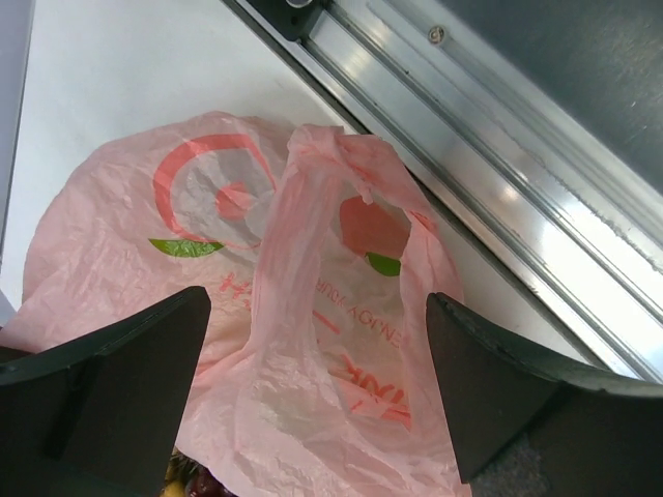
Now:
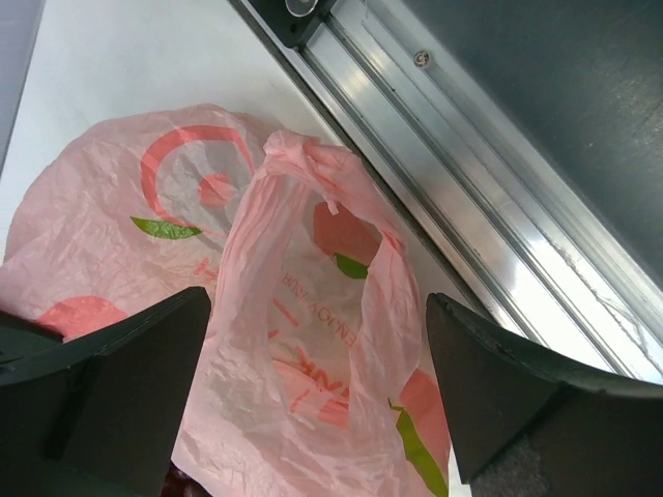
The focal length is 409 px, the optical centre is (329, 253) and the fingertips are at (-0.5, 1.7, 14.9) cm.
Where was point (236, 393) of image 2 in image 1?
[290, 404]
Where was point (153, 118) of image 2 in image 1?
[160, 133]
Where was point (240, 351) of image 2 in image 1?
[289, 358]
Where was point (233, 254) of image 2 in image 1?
[269, 259]
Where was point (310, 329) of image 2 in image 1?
[352, 335]
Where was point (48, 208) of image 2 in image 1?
[62, 240]
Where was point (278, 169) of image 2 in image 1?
[308, 164]
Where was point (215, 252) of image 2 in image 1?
[240, 265]
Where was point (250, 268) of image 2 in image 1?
[288, 271]
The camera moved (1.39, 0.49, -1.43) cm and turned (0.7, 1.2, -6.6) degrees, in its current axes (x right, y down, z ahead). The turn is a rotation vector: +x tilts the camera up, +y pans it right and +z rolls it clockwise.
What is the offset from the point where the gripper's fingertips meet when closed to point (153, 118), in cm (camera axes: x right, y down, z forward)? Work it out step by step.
Same point in image 1: (160, 133)
Lens distortion: small
Without the rotation = (160, 133) rotated by (-0.7, -1.2, 6.6) degrees = (165, 118)
Disparity in x = 165 − 153 = 12 px
Pixels from centre = 165 − 329 = -164 px
Depth = (focal length × move right − pixels from centre × move ahead) ÷ disparity = (409 × 1.39 − (-164) × (-1.43)) ÷ 12 = (568.51 − 234.52) ÷ 12 = 333.99 ÷ 12 = 27.8 cm
Right of the camera ≈ -12.1 cm
Down from the camera ≈ -9.3 cm
From the fingertips = (right, down, depth) − fingertips = (-12.1, -9.3, 27.8) − (-0.5, 1.7, 14.9) = (-11.6, -11.0, 12.9) cm
Between the fingers? no
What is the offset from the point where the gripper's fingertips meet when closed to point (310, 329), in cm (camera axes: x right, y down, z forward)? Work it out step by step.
Same point in image 1: (352, 335)
Lens distortion: small
Without the rotation = (352, 335) rotated by (-0.7, -1.2, 6.6) degrees = (334, 342)
Disparity in x = 334 − 310 = 24 px
Pixels from centre = 334 − 329 = 5 px
Depth = (focal length × move right − pixels from centre × move ahead) ÷ disparity = (409 × 1.39 − 5 × (-1.43)) ÷ 24 = (568.51 − (-7.15)) ÷ 24 = 575.66 ÷ 24 = 24.0 cm
Right of the camera = (x − centre x) × depth ÷ focal length = (310 − 329) × 24.0 ÷ 409 = -1.1 cm
Down from the camera = (y − centre y) × depth ÷ focal length = (329 − 253) × 24.0 ÷ 409 = 4.5 cm
From the fingertips = (right, down, depth) − fingertips = (-1.1, 4.5, 24.0) − (-0.5, 1.7, 14.9) = (-0.6, 2.8, 9.1) cm
Between the fingers? no
